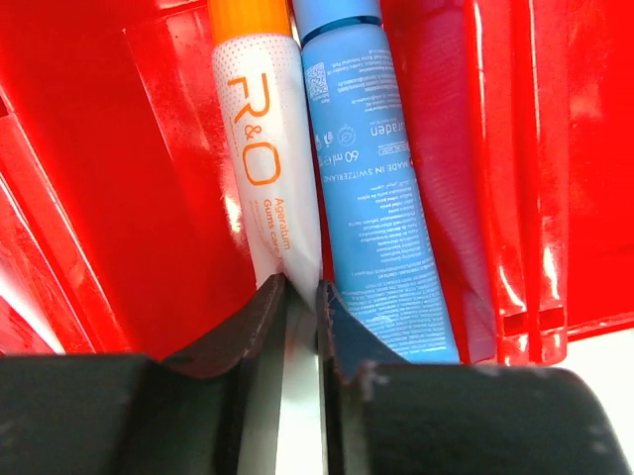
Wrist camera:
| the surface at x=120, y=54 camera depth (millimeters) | 133 |
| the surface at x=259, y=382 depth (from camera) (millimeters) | 81 |
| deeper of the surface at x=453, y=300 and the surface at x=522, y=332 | surface at x=453, y=300 |
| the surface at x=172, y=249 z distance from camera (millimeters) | 140 |
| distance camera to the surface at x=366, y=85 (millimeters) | 120 |
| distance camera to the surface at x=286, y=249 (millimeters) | 129 |
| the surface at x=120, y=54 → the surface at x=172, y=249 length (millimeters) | 70 |
